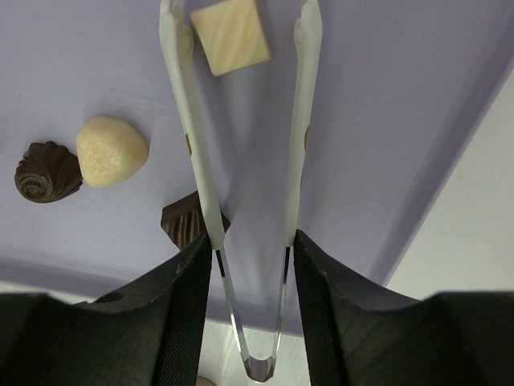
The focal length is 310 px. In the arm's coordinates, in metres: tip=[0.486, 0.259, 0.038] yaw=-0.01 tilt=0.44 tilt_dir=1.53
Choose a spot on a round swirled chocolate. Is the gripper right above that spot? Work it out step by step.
Round swirled chocolate: pixel (46, 176)
Where the gripper would land: (251, 216)
Gap right in the image ≈ -0.092 m
Gap up in the image ≈ 0.030 m
Image right, in the arm's axes = (cos(yaw), sin(yaw)) = (cos(-0.01), sin(-0.01)) = (1.000, -0.010)
Image up, in the arm's axes = (-sin(yaw), cos(yaw)) = (0.010, 1.000)
Move = gap right · image right + gap up · image up = -0.092 · (1.000, -0.010) + 0.030 · (0.010, 1.000) = (-0.092, 0.031) m
Goal = tip + move = (0.486, 0.259) + (-0.092, 0.031) = (0.394, 0.290) m
Distance to move = √((-0.092)² + 0.031²) = 0.097 m
Lined up (within 0.02 m)? 0.097 ≥ 0.02, so no
